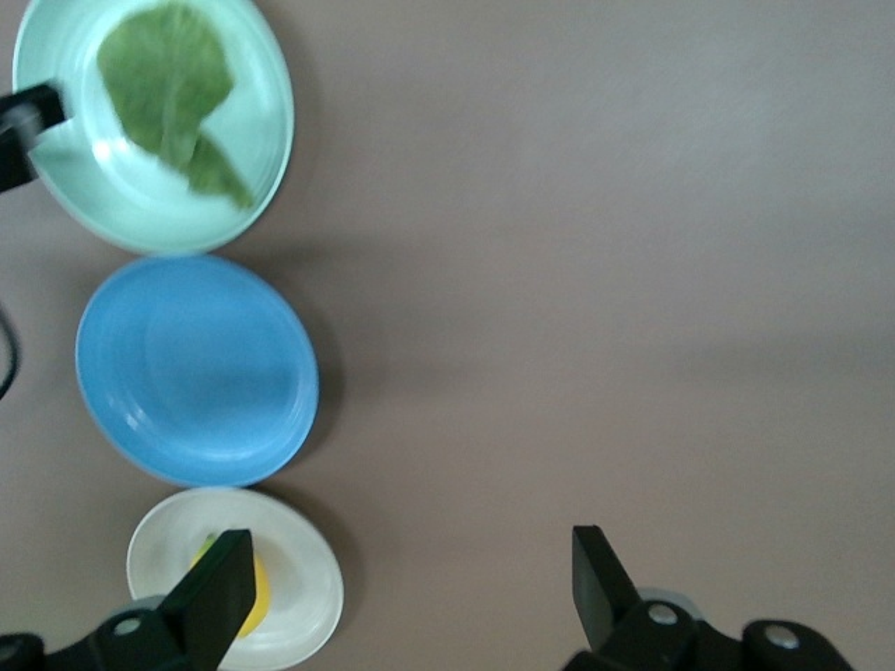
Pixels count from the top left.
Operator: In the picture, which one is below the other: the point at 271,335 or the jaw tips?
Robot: In the picture, the jaw tips are below the point at 271,335.
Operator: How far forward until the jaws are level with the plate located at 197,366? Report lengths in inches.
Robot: The forward distance from the fingertips along the gripper's pointing direction to the plate located at 197,366 is 11.1 inches.
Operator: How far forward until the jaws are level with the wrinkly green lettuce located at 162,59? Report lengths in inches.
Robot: The forward distance from the fingertips along the gripper's pointing direction to the wrinkly green lettuce located at 162,59 is 9.3 inches.
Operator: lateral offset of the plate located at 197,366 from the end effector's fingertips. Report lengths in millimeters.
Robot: Taken left-right from the claw, the plate located at 197,366 is located 194 millimeters left.
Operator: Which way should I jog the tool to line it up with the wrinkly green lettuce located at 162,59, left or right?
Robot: From the hand's current position, the wrinkly green lettuce located at 162,59 is to the left.
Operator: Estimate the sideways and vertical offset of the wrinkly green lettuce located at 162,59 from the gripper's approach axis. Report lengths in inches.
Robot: To center the wrinkly green lettuce located at 162,59 on the tool axis, the gripper moves 7.3 inches left and 8.9 inches up.
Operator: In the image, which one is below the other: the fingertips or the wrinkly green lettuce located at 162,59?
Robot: In the image, the fingertips are below the wrinkly green lettuce located at 162,59.
